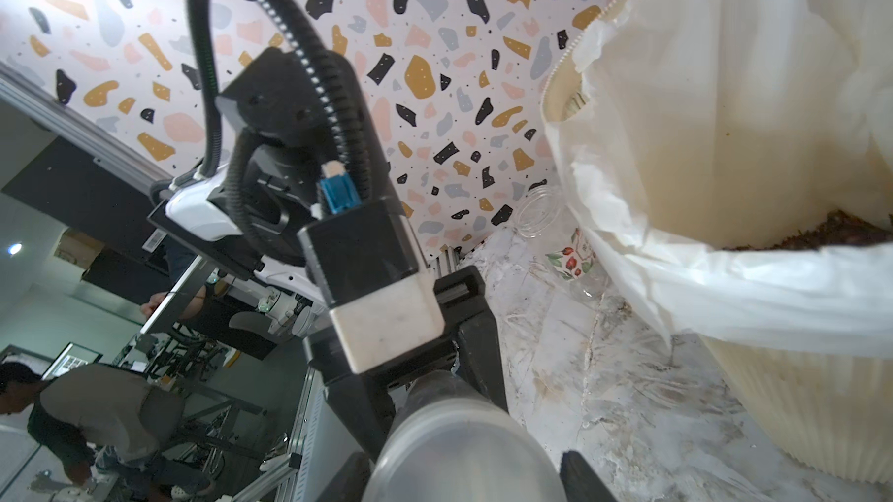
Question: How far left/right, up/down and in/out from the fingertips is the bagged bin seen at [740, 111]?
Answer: Right: 21.3 centimeters, up: 8.3 centimeters, forward: 22.6 centimeters

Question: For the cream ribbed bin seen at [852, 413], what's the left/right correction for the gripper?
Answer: Right: 17.0 centimeters

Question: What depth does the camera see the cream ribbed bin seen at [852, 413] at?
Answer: 14.6 centimeters

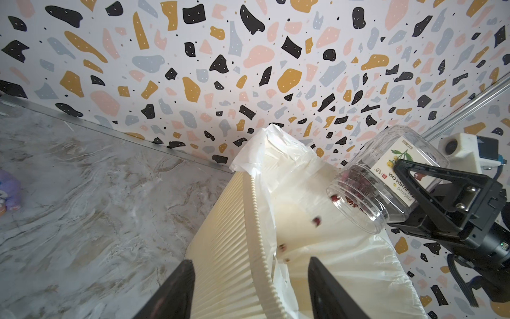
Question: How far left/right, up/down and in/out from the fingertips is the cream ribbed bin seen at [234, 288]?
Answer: Left: 1.5 centimeters, down: 7.5 centimeters, forward: 3.4 centimeters

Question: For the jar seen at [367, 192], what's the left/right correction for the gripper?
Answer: Right: 13.3 centimeters

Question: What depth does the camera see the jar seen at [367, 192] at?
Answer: 20.6 centimeters

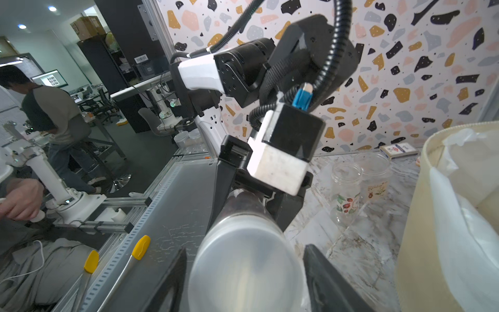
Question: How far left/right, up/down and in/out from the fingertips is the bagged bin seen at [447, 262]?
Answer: Right: 17.9 centimeters, down: 6.2 centimeters, forward: 3.8 centimeters

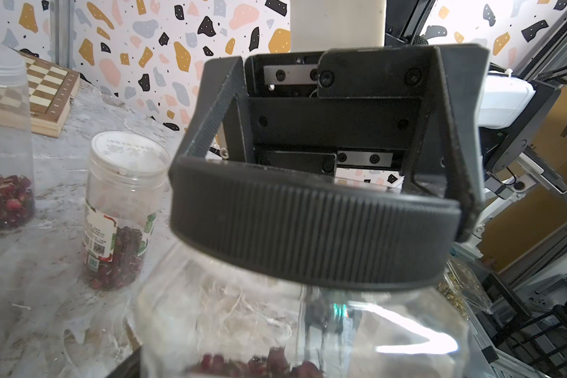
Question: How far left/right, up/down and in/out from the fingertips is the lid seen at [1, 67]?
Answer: Left: 23.8 centimeters, up: 9.5 centimeters, forward: 16.9 centimeters

